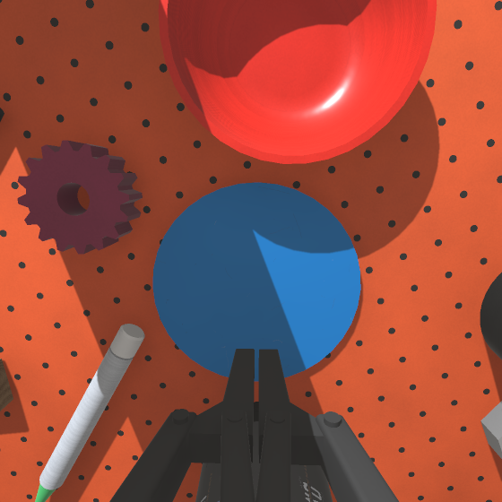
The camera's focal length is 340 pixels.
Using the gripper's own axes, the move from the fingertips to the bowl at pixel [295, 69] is 0.02 m right, 0.11 m up and 0.03 m forward.
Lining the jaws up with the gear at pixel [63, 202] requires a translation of 0.08 m left and 0.06 m up.
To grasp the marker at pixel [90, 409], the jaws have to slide left.
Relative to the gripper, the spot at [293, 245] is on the right.
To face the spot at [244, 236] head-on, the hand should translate 0.01 m left and 0.04 m up.
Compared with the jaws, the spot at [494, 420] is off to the right.
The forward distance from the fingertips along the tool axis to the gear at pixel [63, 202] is 0.02 m.
